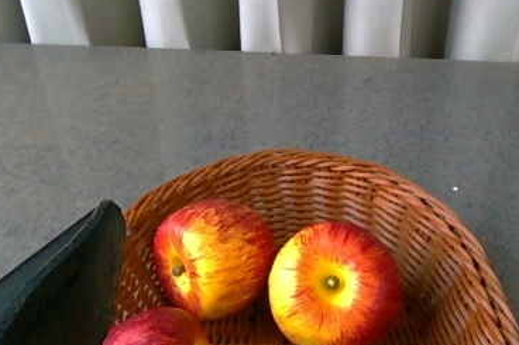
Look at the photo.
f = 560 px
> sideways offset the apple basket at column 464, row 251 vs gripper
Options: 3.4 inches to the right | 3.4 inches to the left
3.4 inches to the right
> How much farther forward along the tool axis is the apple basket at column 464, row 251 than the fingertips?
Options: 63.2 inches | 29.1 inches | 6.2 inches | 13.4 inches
6.2 inches
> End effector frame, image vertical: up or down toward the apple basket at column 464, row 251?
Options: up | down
down
